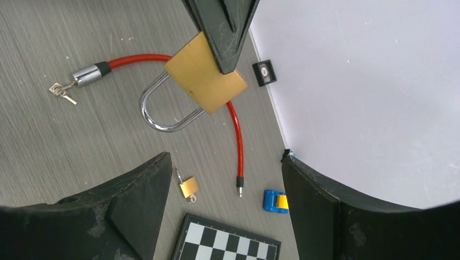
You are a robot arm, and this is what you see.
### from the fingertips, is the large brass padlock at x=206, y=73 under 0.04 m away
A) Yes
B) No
B)

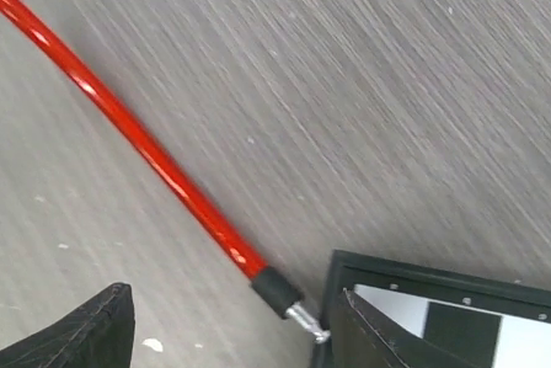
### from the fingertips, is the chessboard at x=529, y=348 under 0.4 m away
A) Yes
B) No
A)

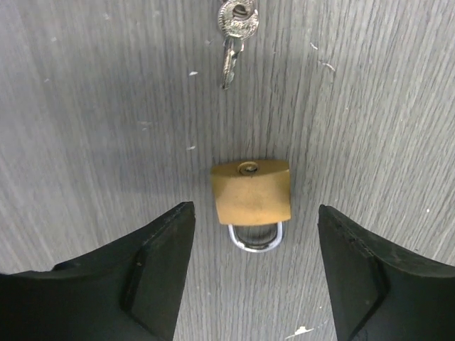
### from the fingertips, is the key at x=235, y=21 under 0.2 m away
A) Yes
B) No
A)

